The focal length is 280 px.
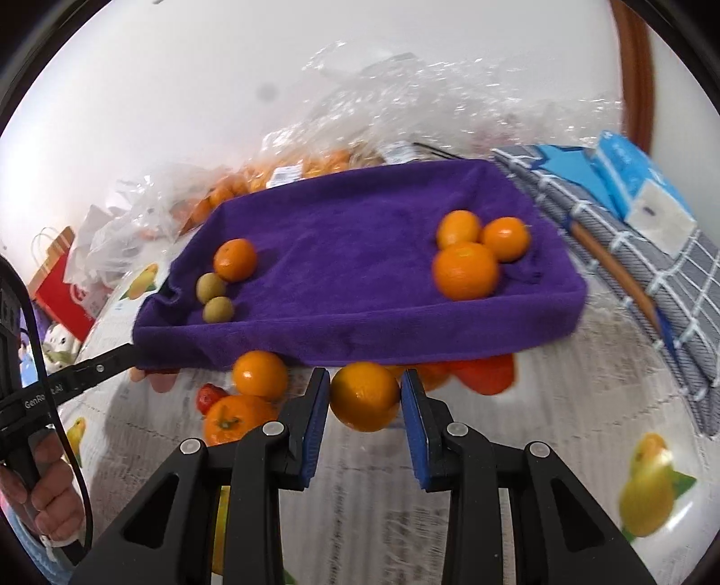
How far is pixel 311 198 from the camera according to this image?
0.29 metres

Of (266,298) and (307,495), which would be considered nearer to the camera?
(307,495)

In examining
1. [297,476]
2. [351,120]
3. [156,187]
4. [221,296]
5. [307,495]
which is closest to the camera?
[297,476]

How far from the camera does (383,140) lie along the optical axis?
31.5 cm

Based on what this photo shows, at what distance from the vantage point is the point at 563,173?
20.1cm

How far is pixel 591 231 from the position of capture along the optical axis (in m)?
0.15

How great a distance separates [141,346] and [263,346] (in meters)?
0.13

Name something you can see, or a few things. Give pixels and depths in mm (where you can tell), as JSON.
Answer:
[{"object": "loose orange", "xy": [365, 397], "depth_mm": 105}, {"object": "purple towel-lined tray", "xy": [360, 324], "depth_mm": 139}, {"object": "small red fruit", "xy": [209, 397]}, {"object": "checked cloth", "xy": [630, 252]}]

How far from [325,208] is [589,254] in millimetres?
266

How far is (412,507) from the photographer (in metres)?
0.10

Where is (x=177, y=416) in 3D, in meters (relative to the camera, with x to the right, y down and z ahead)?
(-0.138, 0.081, 0.156)

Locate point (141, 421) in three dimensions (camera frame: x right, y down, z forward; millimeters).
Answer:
(-184, 95, 155)

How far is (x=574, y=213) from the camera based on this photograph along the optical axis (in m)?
0.17

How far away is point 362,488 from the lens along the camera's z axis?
11.5cm

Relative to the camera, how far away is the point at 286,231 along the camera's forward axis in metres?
0.28

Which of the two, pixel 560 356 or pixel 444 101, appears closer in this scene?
pixel 560 356

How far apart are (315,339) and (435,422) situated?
0.08m

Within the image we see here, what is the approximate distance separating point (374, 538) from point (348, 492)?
2.8 centimetres
